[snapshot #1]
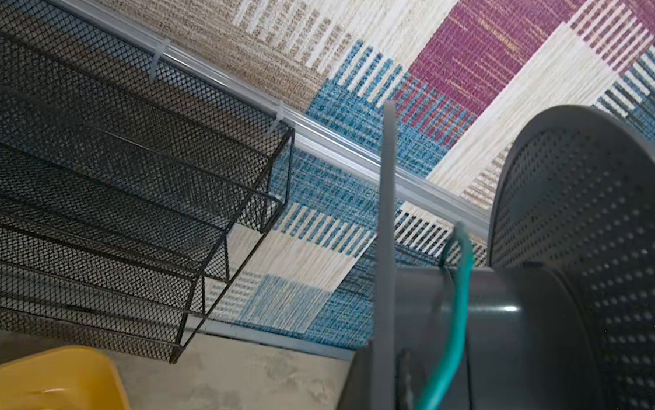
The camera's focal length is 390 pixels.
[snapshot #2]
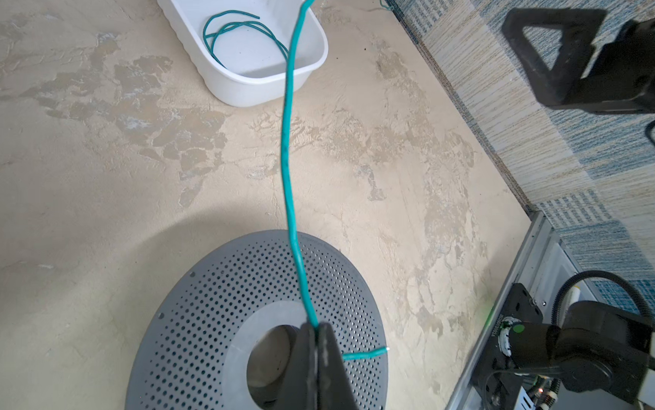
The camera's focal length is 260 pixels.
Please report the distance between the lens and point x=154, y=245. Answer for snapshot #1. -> roughly 60.6 cm
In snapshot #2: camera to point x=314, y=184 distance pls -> roughly 33.7 cm
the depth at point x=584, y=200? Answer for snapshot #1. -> roughly 10.4 cm
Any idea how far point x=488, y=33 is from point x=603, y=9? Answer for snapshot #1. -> roughly 15.4 cm
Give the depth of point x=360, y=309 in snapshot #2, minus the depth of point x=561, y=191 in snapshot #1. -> 12.7 cm
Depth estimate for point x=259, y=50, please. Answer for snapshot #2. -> roughly 34.9 cm
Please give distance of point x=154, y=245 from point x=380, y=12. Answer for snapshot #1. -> roughly 42.9 cm
